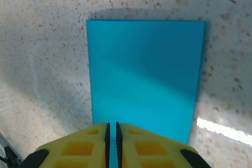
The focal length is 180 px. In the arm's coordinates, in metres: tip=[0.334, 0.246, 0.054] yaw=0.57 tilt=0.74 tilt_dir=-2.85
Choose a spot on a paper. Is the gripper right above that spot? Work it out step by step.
Paper: pixel (145, 78)
Going straight down, the gripper lands at: (152, 102)
Error right in the picture ~ -0.006 m
Error up in the picture ~ 0.017 m
Picture right, in the arm's axes = (cos(yaw), sin(yaw)) = (cos(0.57), sin(0.57)) = (0.842, 0.540)
Picture up, in the arm's axes = (-sin(yaw), cos(yaw)) = (-0.540, 0.842)
Move = error right * picture right + error up * picture up = -0.006 * (0.842, 0.540) + 0.017 * (-0.540, 0.842) = (-0.014, 0.011) m
New position = tip + move = (0.334, 0.246) + (-0.014, 0.011) = (0.320, 0.257) m
Distance to move = sqrt((-0.014)**2 + 0.011**2) = 0.018 m
Lined up (within 0.02 m)? 0.018 < 0.02, so yes
